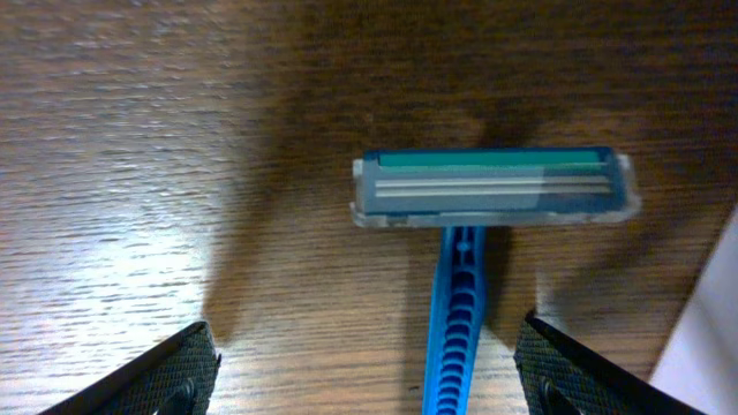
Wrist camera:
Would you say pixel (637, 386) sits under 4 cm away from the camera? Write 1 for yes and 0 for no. 0
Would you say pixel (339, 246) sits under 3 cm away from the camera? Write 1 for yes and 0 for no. 0
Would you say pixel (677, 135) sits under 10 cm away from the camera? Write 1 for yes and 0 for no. 1
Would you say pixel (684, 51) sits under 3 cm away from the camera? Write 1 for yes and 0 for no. 0
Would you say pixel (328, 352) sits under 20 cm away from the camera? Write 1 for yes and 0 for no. 1
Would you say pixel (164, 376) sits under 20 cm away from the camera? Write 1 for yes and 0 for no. 1
